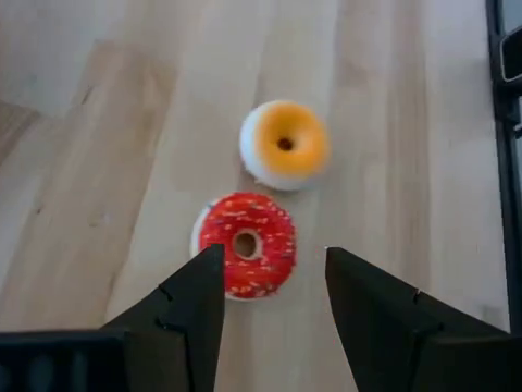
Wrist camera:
[request] Determine the left-right offset of the red sprinkled donut @ (246, 244) from the fingertips. Give it in millimeters. A rough figure will do.
[reply] 12 millimeters to the left
[request] How far does the arm still need to advance before the fingertips are even with the red sprinkled donut @ (246, 244)?
A) 79 millimeters
B) 55 millimeters
[reply] B
[request] Looking at the wrist camera feed, what's the up/down separation between the orange donut @ (285, 142) and the gripper's pointing line in millimeters? A rough figure will do.
[reply] 20 millimeters up
[request] Give the horizontal offset in the image from the fingertips to the orange donut @ (285, 142). Give it in millimeters. A rough figure will do.
[reply] 9 millimeters to the right
